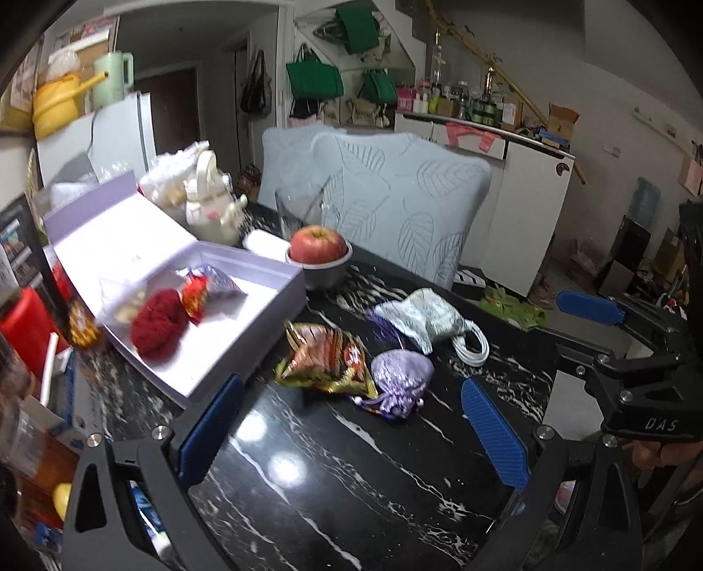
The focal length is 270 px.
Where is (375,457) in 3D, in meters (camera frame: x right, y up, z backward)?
(0.023, -0.147, -0.215)

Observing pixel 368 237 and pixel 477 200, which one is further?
pixel 368 237

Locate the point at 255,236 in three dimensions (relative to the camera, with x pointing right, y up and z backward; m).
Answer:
(-0.175, 0.112, -0.473)

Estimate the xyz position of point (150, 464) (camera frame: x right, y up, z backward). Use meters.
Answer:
(-0.054, -0.045, -0.047)

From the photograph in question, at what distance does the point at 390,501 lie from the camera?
181 millimetres

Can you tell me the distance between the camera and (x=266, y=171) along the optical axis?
0.989m

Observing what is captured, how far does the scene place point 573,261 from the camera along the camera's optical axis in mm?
1739

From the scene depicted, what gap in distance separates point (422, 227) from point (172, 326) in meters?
0.488

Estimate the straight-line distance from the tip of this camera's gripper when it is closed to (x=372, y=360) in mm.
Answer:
180

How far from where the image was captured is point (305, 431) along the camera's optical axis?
9.21 inches

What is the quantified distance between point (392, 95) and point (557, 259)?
2210 mm

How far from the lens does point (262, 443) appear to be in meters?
0.220

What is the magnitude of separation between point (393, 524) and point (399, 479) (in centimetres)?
4.4

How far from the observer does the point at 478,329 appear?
33.3 centimetres

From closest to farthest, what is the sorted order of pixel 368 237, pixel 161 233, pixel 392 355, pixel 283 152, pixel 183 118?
pixel 392 355
pixel 161 233
pixel 368 237
pixel 283 152
pixel 183 118

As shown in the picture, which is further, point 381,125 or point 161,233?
point 381,125

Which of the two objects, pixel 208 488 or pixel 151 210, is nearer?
pixel 208 488

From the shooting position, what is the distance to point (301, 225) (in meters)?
0.448

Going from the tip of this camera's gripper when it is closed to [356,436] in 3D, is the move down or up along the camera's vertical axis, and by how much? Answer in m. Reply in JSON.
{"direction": "down", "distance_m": 0.097}

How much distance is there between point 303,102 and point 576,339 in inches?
86.63

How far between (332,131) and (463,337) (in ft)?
2.698

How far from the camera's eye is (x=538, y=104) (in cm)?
112.2

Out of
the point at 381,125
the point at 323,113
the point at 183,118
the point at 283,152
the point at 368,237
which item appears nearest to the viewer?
the point at 368,237

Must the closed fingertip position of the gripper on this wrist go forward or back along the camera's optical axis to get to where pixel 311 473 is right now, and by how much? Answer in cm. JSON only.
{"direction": "forward", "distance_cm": 7.0}

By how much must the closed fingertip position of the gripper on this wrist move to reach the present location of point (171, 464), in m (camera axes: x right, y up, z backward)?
(-0.049, -0.011, 0.079)

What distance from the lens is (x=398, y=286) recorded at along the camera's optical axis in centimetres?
41.8

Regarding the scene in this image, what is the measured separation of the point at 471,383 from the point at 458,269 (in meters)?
1.622
